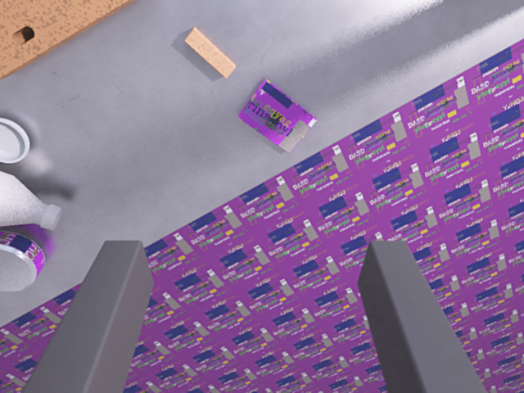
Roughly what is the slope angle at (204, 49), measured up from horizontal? Approx. 0 degrees.
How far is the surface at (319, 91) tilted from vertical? Approx. 90 degrees.
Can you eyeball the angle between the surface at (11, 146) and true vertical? Approx. 90 degrees.
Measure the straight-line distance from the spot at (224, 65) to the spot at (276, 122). Approx. 0.091 m.
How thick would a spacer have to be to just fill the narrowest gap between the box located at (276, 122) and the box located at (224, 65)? Approx. 0.037 m.
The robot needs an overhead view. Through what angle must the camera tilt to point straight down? Approx. 31 degrees.
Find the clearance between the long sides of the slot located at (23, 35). Approx. 0.011 m.
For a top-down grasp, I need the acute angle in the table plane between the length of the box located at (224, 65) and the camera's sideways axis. Approx. 43 degrees.
